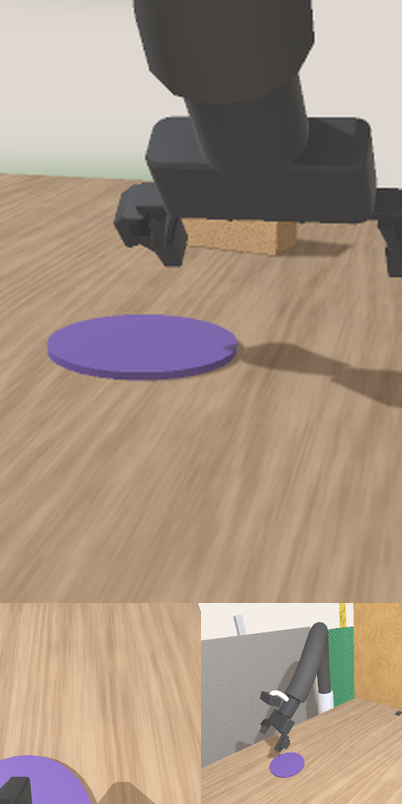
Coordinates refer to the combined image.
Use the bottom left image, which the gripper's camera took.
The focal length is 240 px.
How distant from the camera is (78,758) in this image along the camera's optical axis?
17.5cm

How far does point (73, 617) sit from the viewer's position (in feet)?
0.810

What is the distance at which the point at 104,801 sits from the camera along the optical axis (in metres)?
0.161

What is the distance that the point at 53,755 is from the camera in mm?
176

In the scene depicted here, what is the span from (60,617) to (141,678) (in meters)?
0.108

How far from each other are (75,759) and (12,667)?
0.341 feet

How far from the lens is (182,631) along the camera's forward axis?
24.0 cm

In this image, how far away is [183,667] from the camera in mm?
218

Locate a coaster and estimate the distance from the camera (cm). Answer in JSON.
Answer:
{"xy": [50, 799], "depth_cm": 15.7}

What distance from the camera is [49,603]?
0.842 feet

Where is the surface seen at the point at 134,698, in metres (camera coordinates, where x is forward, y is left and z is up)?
(0.201, -0.029, 0.004)

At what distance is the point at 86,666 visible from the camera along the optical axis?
21.7cm

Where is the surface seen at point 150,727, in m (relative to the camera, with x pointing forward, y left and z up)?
(0.188, -0.040, -0.019)
